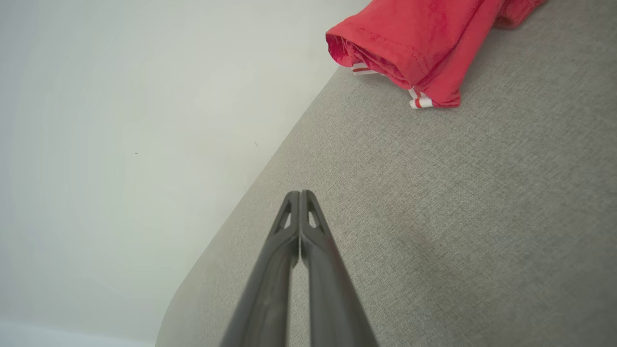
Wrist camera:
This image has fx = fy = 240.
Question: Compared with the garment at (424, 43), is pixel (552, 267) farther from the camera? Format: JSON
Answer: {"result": false}

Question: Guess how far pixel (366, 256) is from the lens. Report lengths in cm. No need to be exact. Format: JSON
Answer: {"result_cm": 20}

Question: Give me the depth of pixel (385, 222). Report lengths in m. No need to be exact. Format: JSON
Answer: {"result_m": 0.20}

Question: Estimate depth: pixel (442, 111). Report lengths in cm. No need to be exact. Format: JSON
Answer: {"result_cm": 21}

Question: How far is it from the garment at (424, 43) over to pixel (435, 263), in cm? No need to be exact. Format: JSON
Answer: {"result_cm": 16}

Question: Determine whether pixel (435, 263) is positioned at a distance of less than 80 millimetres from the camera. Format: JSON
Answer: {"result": false}

